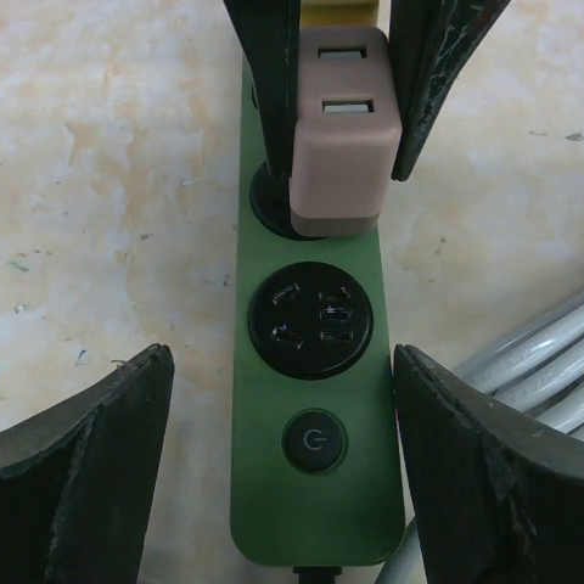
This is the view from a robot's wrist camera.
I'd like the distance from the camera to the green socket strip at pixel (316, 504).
About 13.1 cm.
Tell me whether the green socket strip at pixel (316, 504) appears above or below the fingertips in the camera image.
Below.
